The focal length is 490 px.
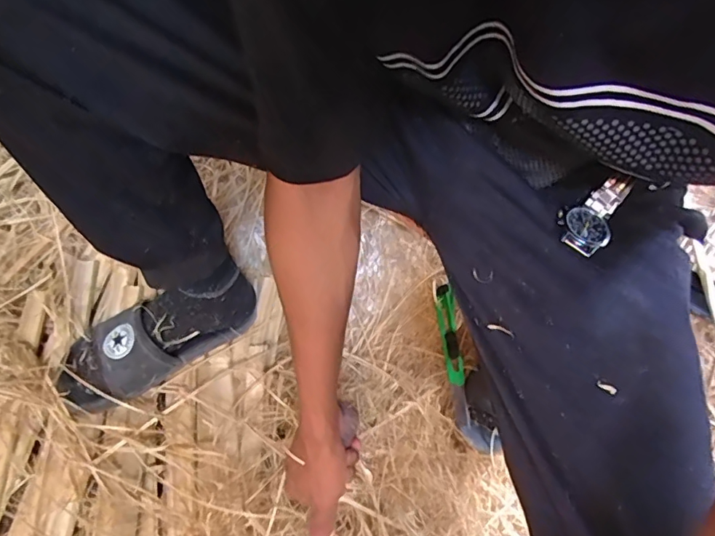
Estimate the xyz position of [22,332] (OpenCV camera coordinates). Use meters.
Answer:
(-0.437, 0.083, 0.635)

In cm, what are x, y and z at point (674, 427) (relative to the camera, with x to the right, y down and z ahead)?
(21.9, 11.0, 34.0)

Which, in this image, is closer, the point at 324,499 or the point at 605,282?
the point at 605,282

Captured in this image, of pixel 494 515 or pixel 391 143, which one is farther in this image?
pixel 494 515

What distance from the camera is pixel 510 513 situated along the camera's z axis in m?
0.669

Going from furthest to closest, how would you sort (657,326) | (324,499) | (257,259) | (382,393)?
(257,259), (382,393), (324,499), (657,326)

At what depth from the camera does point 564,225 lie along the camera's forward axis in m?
0.391

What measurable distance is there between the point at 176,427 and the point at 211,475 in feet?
0.242

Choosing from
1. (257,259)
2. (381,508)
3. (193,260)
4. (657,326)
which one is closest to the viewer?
(657,326)

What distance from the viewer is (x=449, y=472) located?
2.162ft

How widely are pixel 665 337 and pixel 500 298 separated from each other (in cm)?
12.3

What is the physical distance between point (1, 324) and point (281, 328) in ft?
1.177

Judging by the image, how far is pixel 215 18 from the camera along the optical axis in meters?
0.360

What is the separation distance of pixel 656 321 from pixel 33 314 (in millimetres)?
703

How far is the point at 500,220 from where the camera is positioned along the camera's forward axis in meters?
0.376

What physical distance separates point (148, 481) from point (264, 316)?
0.828 feet

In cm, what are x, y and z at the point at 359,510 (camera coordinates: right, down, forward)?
(0.3, 30.9, 62.6)

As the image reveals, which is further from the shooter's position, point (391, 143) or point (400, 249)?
point (400, 249)

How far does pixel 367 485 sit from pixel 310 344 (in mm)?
313

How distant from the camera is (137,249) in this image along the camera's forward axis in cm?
48.5

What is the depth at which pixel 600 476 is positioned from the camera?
0.331 metres

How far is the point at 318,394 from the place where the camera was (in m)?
0.431

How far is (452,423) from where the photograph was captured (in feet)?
2.214
